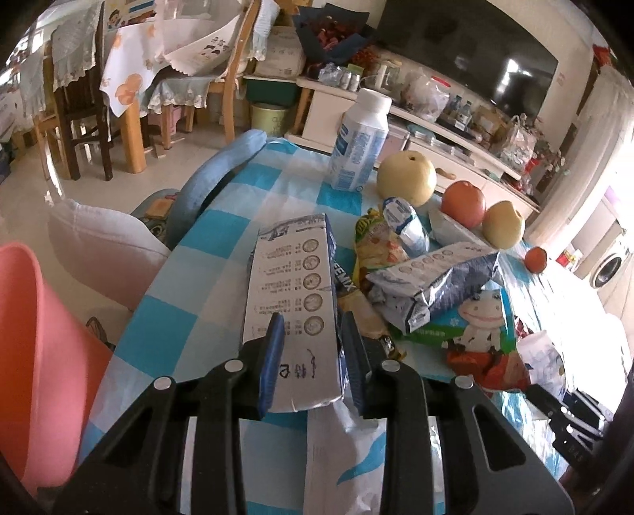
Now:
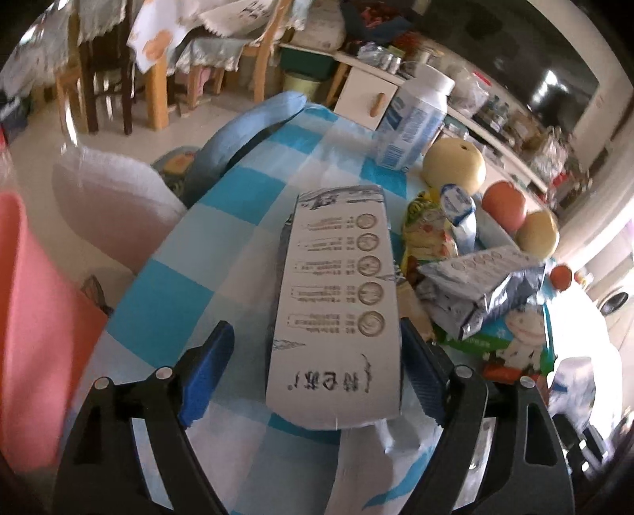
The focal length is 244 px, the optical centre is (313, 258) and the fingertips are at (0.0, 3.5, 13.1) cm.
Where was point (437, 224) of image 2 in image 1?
[383, 235]
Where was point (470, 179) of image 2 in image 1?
[421, 187]
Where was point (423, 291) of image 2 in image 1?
[373, 295]
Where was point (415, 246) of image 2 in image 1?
[365, 258]
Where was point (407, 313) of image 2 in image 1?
[358, 316]
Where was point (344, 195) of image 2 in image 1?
[293, 226]
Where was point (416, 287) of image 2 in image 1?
[368, 293]
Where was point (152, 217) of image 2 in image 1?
[142, 261]
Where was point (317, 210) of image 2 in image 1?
[273, 241]
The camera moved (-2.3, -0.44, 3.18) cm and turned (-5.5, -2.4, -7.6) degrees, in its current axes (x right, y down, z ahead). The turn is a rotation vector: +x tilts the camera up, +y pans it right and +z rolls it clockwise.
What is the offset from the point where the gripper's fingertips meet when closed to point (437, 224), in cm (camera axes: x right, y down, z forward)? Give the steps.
Same point in image 1: (383, 235)
Lens distortion: too large to triangulate
Depth by eye ≈ 16.7 cm
Right of the camera ≈ 9.5 cm
Down from the camera ≈ -2.6 cm
Offset = (right, down, depth) − fingertips = (9.5, -2.6, 16.7) − (0.0, 3.5, 13.1) = (9.5, -6.1, 3.6) cm
Between the fingers? no
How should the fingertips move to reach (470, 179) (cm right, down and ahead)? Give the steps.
Same point in image 1: (421, 187)
Lens distortion: too large to triangulate
Depth by eye ≈ 22.8 cm
Right of the camera ≈ 18.3 cm
Down from the camera ≈ -9.2 cm
Offset = (right, down, depth) − fingertips = (18.3, -9.2, 22.8) − (0.0, 3.5, 13.1) = (18.3, -12.7, 9.7) cm
Between the fingers? no
